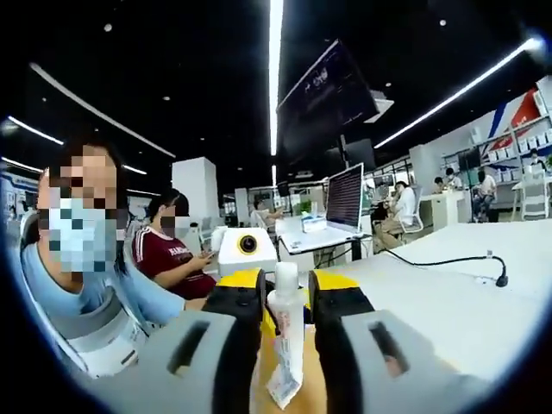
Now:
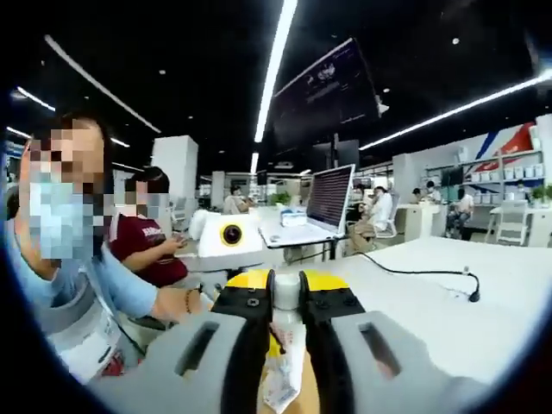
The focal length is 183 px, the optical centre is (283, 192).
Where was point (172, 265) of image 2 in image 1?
[202, 280]
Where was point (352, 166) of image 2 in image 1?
[361, 164]
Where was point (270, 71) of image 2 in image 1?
[271, 84]
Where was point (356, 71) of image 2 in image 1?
[348, 71]
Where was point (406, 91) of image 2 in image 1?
[408, 82]
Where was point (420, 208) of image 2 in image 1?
[444, 197]
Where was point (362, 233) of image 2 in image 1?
[390, 230]
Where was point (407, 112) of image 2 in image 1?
[413, 103]
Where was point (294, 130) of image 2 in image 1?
[302, 138]
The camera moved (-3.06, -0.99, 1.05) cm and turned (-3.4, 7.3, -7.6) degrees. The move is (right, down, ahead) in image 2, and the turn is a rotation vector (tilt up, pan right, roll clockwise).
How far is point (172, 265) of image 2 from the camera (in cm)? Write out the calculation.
Match in image 1: (202, 280)
Lens distortion: too large to triangulate
Estimated depth ≈ 71.3 cm
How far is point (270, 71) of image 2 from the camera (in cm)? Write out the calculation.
Match in image 1: (271, 84)
Lens distortion: too large to triangulate
Estimated depth ≈ 205.3 cm
